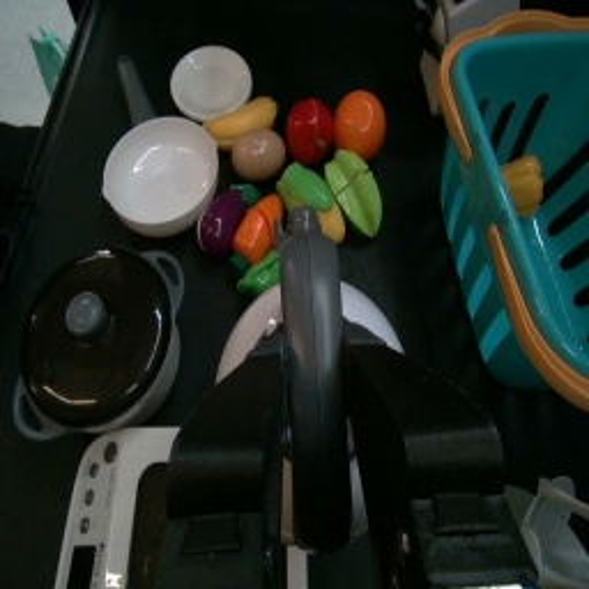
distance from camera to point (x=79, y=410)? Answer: Relative to the camera, point (x=79, y=410) sits at a depth of 24.3 centimetres.
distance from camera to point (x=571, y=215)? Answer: Relative to the camera, point (x=571, y=215) sits at a depth of 35.6 centimetres.
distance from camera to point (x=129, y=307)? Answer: Relative to the camera, point (x=129, y=307) sits at a depth of 26.7 centimetres.
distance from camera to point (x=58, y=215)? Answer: Relative to the camera, point (x=58, y=215) sits at a depth of 37.0 centimetres.
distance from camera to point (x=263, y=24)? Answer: Relative to the camera, point (x=263, y=24) sits at a depth of 50.1 centimetres.
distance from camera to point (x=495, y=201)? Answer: Relative to the camera, point (x=495, y=201) sits at a depth of 24.6 centimetres.
